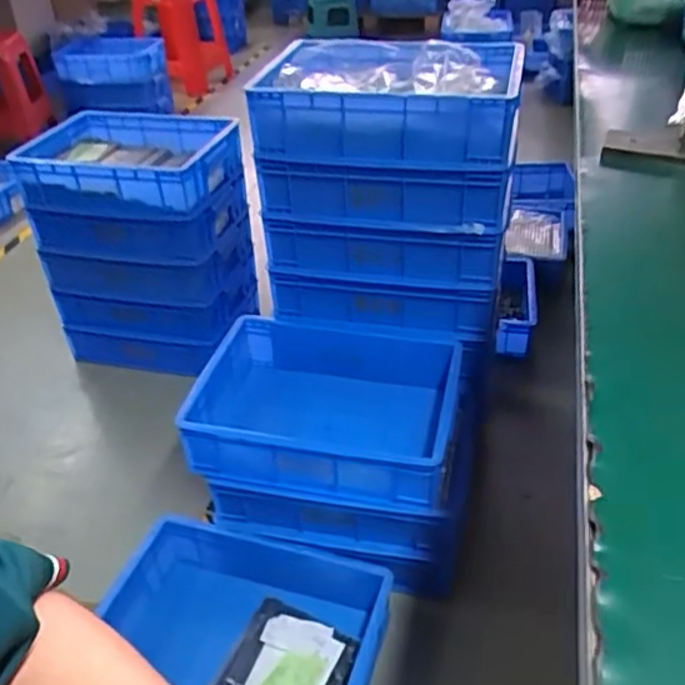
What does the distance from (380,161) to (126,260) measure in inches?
27.50

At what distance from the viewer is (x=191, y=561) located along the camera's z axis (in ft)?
3.94

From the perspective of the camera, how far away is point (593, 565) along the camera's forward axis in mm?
336

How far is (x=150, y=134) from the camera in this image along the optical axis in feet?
5.32

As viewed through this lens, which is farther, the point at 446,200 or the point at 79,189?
the point at 79,189

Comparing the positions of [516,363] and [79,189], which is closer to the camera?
[79,189]

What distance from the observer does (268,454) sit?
1.07m

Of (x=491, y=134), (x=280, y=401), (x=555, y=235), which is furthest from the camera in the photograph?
(x=555, y=235)

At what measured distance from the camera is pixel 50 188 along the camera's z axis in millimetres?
1454

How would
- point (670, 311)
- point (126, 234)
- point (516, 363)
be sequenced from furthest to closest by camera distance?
point (516, 363) → point (126, 234) → point (670, 311)

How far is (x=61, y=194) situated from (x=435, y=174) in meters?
0.82

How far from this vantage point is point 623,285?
55.3 cm

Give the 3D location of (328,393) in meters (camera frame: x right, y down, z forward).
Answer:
(-0.026, 0.093, 1.312)

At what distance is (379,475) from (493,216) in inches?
16.72

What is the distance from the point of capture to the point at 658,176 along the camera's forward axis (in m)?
0.68

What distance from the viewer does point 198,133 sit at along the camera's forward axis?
1.62m

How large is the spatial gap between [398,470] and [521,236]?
103.8 centimetres

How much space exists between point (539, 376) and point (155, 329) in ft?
2.82

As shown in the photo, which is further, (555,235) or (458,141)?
(555,235)

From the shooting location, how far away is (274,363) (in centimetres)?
131.4

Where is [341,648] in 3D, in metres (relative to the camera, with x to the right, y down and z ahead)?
(-0.001, 0.463, 1.077)

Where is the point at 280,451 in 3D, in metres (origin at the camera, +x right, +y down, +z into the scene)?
(-0.092, 0.162, 1.056)

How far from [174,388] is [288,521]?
665 mm
